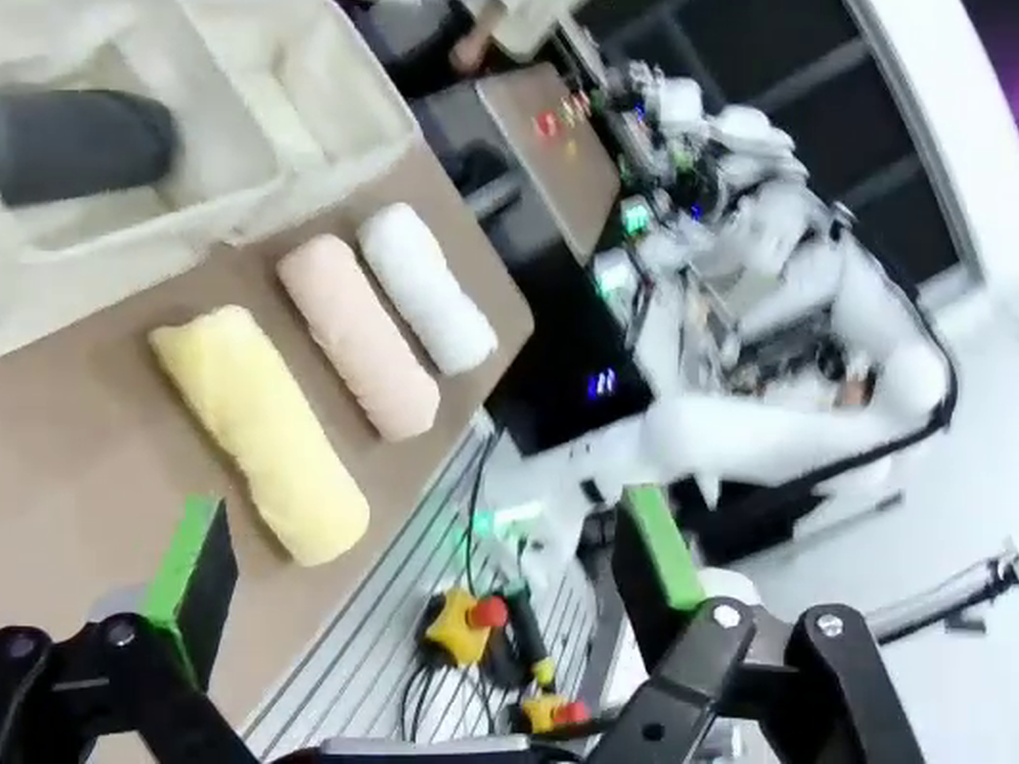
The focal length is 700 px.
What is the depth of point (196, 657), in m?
0.10
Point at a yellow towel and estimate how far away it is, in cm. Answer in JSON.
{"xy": [230, 372], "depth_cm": 51.0}
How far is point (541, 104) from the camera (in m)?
2.24
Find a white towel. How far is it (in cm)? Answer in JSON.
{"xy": [401, 247], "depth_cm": 79.7}
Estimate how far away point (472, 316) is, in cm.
81.9
